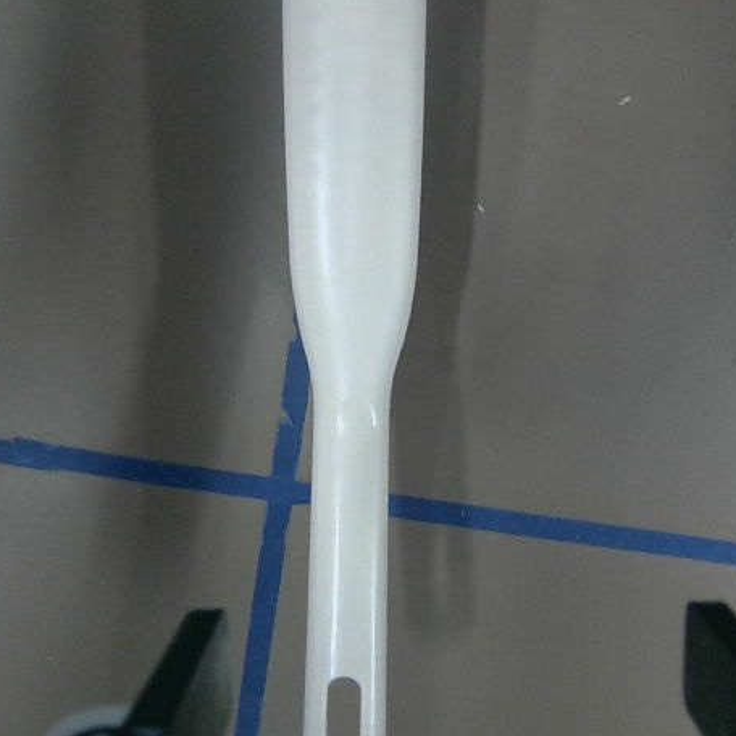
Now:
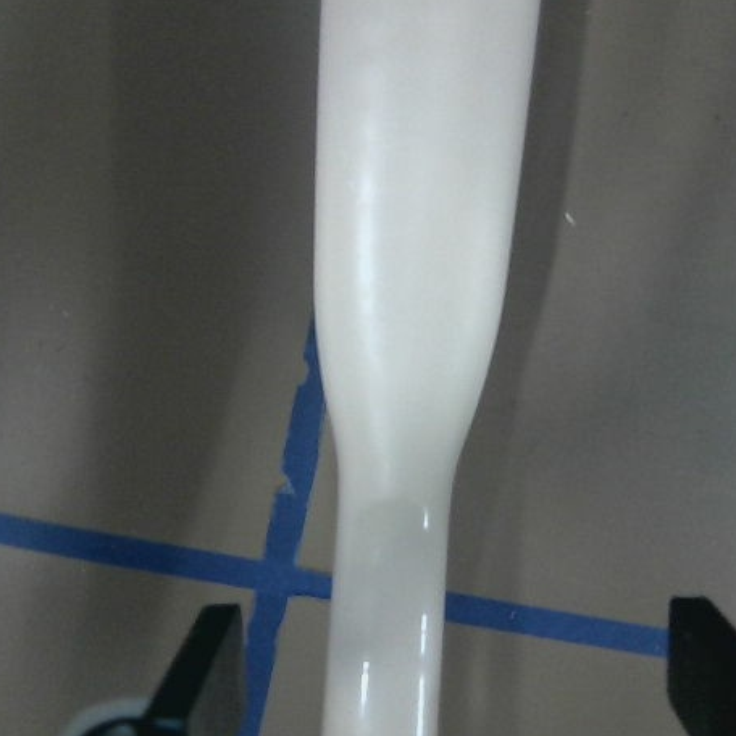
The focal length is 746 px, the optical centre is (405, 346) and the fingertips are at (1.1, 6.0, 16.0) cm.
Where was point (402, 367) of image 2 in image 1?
[351, 313]
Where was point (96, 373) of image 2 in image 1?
[142, 340]
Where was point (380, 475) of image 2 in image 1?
[340, 394]
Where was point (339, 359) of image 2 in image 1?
[308, 308]
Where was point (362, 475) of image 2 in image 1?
[328, 395]
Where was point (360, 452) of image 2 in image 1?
[326, 377]
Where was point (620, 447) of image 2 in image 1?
[533, 379]
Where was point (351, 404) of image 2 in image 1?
[318, 340]
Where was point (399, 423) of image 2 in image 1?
[352, 353]
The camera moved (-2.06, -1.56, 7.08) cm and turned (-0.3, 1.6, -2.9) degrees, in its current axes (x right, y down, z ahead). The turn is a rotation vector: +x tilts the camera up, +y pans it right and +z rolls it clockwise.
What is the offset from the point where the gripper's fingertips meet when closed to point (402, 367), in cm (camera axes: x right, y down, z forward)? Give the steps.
Same point in image 1: (351, 313)
Lens distortion: small
Without the rotation = (351, 313) rotated by (0.3, -1.6, 2.9) degrees = (332, 306)
Parallax in x = 332 − 402 = -70 px
Pixels from centre = 332 − 405 = -73 px
Depth = (focal length × move right − pixels from centre × move ahead) ÷ parallax = (746 × (-2.06) − (-73) × 7.08) ÷ (-70) = (-1536.76 − (-516.84)) ÷ (-70) = -1019.92 ÷ (-70) = 14.6 cm
Right of the camera = (x − centre x) × depth ÷ focal length = (402 − 405) × 14.6 ÷ 746 = -0.1 cm
Down from the camera = (y − centre y) × depth ÷ focal length = (367 − 346) × 14.6 ÷ 746 = 0.4 cm
From the fingertips = (right, down, depth) − fingertips = (-0.1, 0.4, 14.6) − (1.1, 6.0, 16.0) = (-1.2, -5.6, -1.4) cm
Between the fingers? no
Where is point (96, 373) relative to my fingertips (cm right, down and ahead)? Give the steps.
Same point in image 1: (142, 340)
Lens distortion: small
Without the rotation = (142, 340) rotated by (0.3, -1.6, 2.9) degrees = (119, 322)
Parallax in y = 322 − 373 = -51 px
Pixels from centre = 322 − 346 = -24 px
Depth = (focal length × move down − pixels from centre × move ahead) ÷ parallax = (746 × (-1.56) − (-24) × 7.08) ÷ (-51) = (-1163.76 − (-169.92)) ÷ (-51) = -993.84 ÷ (-51) = 19.5 cm
Right of the camera = (x − centre x) × depth ÷ focal length = (96 − 405) × 19.5 ÷ 746 = -8.1 cm
Down from the camera = (y − centre y) × depth ÷ focal length = (373 − 346) × 19.5 ÷ 746 = 0.7 cm
From the fingertips = (right, down, depth) − fingertips = (-8.1, 0.7, 19.5) − (1.1, 6.0, 16.0) = (-9.2, -5.3, 3.5) cm
Between the fingers? no
